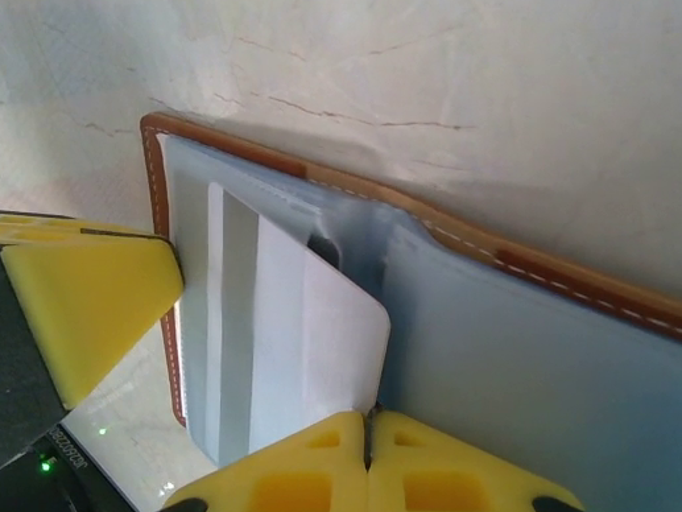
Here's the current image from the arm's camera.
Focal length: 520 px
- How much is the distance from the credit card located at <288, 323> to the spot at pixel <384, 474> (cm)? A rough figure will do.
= 4
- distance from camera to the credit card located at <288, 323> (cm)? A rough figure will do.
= 10
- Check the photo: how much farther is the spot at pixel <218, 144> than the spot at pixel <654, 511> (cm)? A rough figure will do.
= 5
